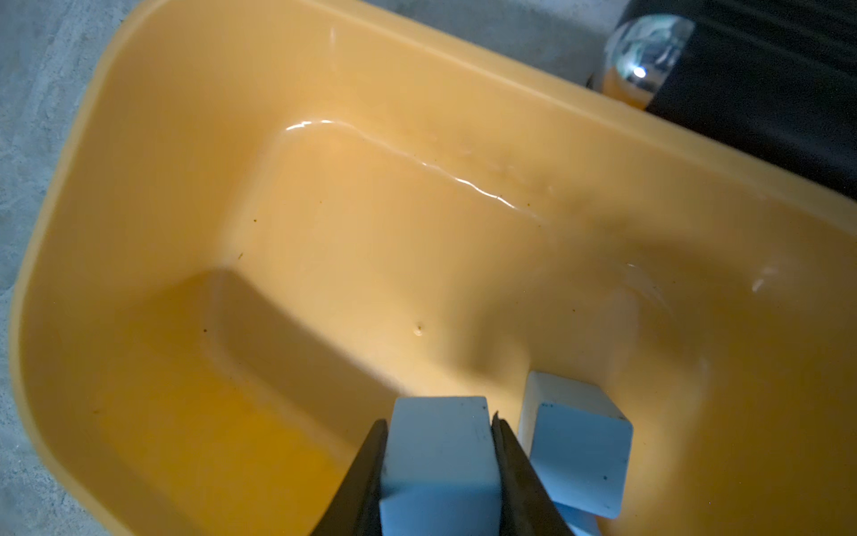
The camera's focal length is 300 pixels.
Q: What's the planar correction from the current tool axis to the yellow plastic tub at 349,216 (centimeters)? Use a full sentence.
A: The sideways and vertical offset from the gripper's axis to the yellow plastic tub at 349,216 is 4.2 cm left and 4.3 cm up.
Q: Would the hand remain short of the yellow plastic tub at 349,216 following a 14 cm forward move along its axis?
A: Nope.
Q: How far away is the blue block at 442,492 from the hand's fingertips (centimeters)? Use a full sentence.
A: The gap from the gripper tips to the blue block at 442,492 is around 3.2 cm.
